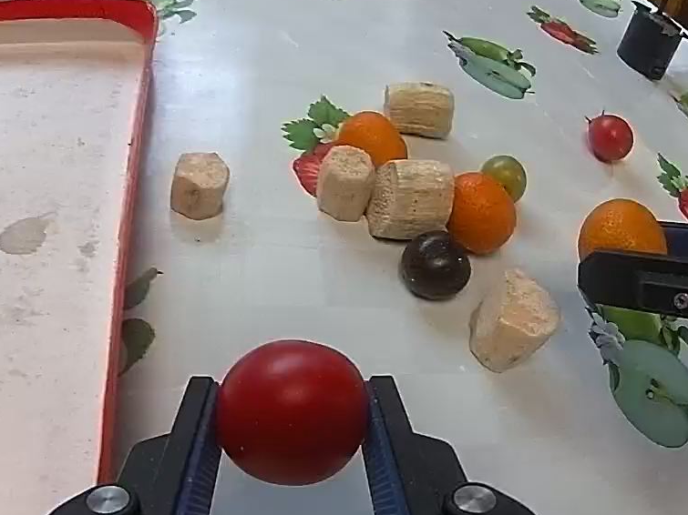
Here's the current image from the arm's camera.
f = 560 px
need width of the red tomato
1.2in
